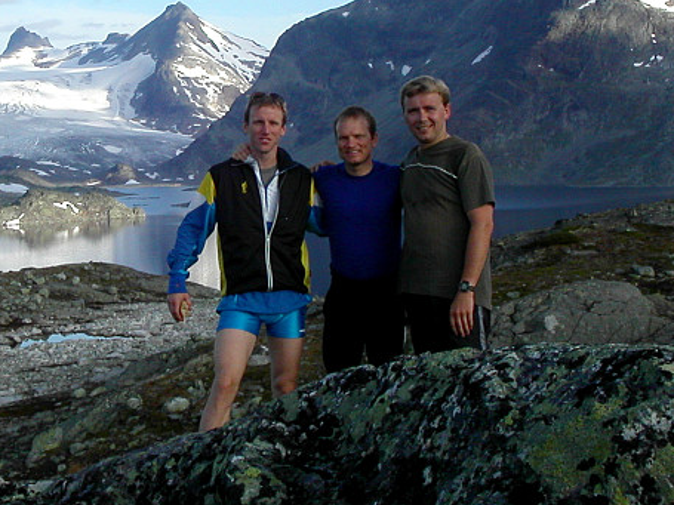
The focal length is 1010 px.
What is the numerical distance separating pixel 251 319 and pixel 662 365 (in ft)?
14.0

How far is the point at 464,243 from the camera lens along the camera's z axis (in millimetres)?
8230

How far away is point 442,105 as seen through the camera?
27.8ft

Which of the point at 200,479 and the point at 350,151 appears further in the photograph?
the point at 350,151

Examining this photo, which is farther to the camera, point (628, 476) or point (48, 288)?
point (48, 288)

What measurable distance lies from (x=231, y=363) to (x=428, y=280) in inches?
68.6

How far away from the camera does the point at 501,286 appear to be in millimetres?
24645

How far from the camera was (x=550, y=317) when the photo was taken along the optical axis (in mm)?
17813

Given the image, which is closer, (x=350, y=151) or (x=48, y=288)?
(x=350, y=151)

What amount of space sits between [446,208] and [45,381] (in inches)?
837

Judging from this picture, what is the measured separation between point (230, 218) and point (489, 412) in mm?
3617

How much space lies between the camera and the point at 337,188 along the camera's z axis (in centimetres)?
856

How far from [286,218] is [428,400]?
9.89 feet

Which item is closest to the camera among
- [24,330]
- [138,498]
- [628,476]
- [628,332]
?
[628,476]

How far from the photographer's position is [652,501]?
4.74 metres

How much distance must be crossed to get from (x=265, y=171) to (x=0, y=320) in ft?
123

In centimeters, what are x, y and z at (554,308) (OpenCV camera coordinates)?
(368, 93, 1810)

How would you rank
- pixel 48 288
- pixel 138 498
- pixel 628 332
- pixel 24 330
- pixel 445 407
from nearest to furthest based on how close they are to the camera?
pixel 445 407 < pixel 138 498 < pixel 628 332 < pixel 24 330 < pixel 48 288

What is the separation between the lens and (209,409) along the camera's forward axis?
8.39m

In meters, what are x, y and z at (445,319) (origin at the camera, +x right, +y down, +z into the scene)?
(0.84, 0.52, 8.32)

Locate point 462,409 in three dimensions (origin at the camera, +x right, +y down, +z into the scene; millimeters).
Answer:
(647, 817, 5556)

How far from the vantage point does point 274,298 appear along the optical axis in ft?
28.0

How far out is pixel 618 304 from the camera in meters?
18.4
